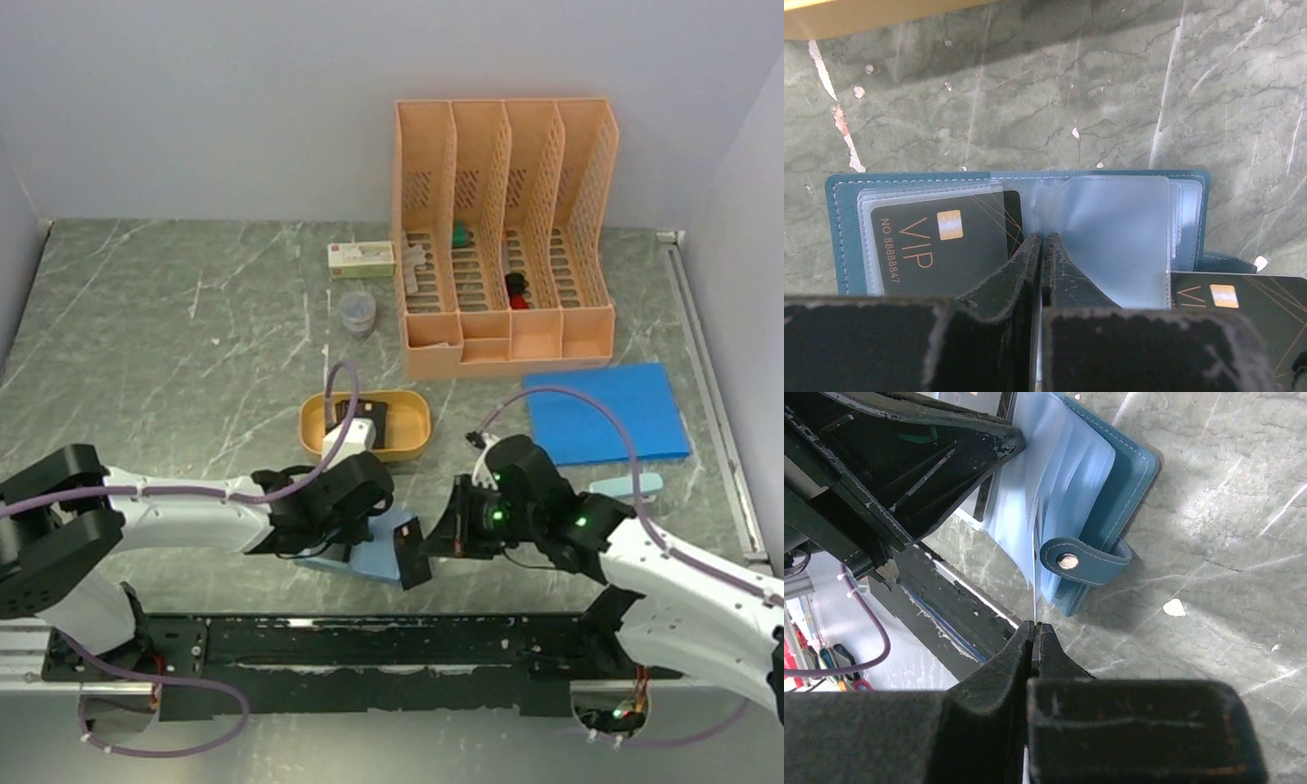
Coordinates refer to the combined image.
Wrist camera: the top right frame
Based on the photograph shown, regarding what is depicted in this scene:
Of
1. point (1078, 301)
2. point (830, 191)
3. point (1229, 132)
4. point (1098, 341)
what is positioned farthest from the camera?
point (1229, 132)

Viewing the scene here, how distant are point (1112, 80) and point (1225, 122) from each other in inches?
2.32

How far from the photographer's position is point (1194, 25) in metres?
0.145

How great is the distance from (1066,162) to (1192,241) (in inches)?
2.92

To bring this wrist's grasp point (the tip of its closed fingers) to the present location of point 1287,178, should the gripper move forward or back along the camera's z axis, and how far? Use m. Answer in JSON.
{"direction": "forward", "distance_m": 0.024}

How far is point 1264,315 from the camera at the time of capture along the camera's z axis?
123 millimetres

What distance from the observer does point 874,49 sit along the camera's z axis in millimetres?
125

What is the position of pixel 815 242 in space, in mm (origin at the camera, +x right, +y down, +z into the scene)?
(-87, 18, 137)

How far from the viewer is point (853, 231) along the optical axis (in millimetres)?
135

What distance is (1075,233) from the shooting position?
0.144 m

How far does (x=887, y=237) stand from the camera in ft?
0.434

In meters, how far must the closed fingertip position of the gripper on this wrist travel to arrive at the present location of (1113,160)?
0.045

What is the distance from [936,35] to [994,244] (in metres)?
0.080

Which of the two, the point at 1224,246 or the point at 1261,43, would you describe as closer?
the point at 1261,43

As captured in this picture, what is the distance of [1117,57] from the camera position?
0.142 metres

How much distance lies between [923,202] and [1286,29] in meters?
0.174

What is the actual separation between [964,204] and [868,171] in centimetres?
3.7

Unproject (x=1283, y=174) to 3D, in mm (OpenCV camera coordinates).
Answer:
(120, -11, 172)

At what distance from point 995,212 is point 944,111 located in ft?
0.140

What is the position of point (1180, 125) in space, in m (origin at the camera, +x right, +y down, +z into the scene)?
(0.060, -0.031, 0.154)

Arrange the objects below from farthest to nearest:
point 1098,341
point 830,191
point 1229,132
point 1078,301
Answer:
point 1229,132
point 830,191
point 1078,301
point 1098,341

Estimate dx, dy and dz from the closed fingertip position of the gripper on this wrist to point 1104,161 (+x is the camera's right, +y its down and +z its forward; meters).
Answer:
(0.025, -0.033, 0.002)

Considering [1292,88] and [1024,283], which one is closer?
[1024,283]

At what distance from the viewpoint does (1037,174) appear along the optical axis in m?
0.146

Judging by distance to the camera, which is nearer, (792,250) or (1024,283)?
(1024,283)

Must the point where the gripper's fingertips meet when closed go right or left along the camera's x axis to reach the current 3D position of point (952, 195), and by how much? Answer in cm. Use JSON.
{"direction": "left", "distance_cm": 3.5}

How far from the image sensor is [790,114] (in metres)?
0.125
